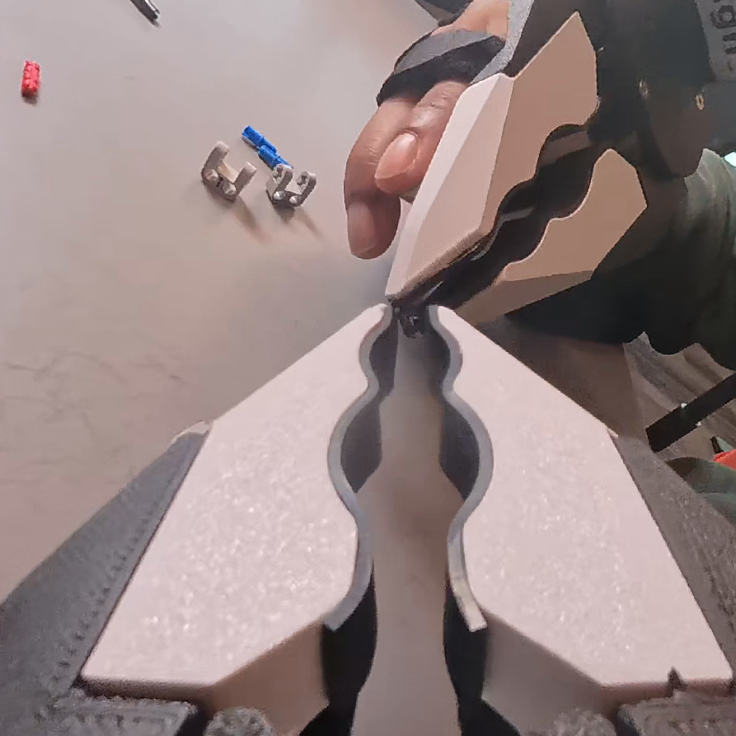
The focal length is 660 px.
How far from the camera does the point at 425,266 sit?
15.3 centimetres

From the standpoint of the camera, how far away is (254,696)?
66 mm

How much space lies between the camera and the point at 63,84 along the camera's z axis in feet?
0.79

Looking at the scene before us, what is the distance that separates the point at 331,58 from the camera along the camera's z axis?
0.41 metres

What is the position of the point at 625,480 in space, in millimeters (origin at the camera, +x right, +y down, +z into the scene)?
(35, 15, 86)

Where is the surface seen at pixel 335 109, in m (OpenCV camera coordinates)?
(-0.016, -0.142, 0.368)

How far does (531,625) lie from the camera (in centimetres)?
6.8

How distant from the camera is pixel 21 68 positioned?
0.762 feet

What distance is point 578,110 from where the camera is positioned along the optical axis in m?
0.18

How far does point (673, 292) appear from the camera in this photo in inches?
14.47

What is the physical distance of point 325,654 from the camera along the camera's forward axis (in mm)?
70
